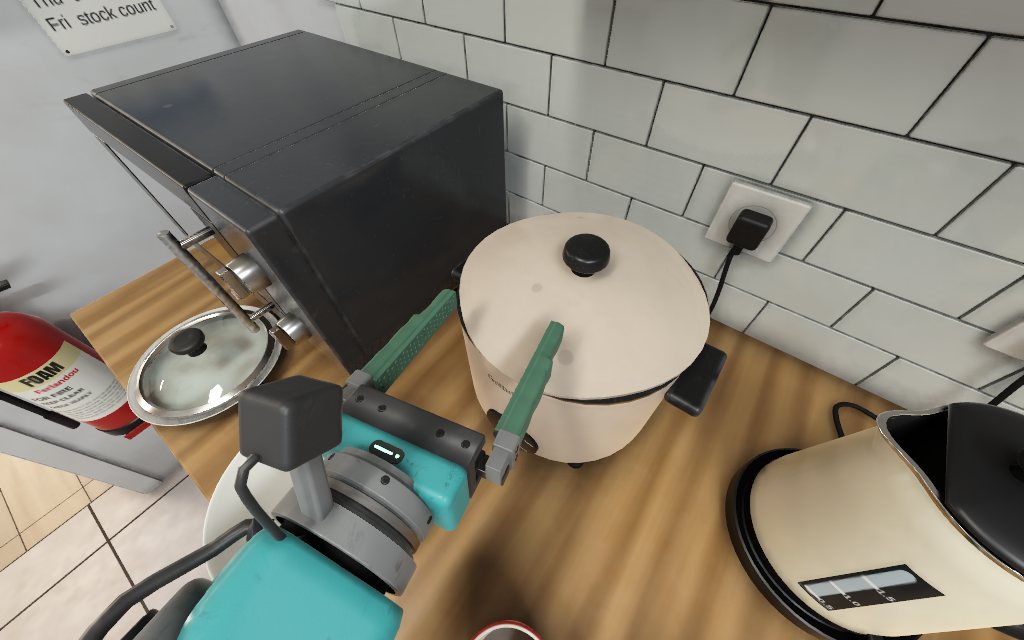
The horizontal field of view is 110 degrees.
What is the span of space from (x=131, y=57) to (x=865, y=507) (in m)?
1.391

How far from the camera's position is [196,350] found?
19.55 inches

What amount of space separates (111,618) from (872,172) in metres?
0.589

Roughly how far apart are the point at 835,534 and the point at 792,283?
0.298 metres

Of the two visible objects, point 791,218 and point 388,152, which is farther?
point 791,218

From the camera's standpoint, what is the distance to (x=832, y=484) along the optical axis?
29.8 cm

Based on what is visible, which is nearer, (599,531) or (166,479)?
(599,531)

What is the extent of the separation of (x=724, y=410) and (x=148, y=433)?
1.644 m

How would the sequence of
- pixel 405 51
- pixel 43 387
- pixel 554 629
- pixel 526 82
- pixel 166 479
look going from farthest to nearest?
pixel 166 479 > pixel 43 387 > pixel 405 51 > pixel 526 82 > pixel 554 629

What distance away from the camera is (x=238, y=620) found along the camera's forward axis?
4.65 inches

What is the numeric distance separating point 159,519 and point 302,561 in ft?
5.444

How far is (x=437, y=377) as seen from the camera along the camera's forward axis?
52.4 centimetres

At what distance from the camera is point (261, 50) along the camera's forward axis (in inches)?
22.86

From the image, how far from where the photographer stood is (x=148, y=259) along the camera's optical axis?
0.978 metres

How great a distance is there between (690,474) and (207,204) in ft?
1.909

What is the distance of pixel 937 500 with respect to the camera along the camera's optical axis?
0.748 feet

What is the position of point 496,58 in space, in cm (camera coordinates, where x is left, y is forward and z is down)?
(2.2, 51.6, -36.8)

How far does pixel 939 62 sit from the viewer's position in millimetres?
288

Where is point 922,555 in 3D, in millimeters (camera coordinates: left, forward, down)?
(-269, 240, 154)

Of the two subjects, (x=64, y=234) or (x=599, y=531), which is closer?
(x=599, y=531)

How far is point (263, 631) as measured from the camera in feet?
0.394

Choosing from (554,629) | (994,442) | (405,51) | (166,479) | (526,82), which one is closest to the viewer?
(994,442)

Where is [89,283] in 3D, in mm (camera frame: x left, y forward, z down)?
(1046, 907, -90)
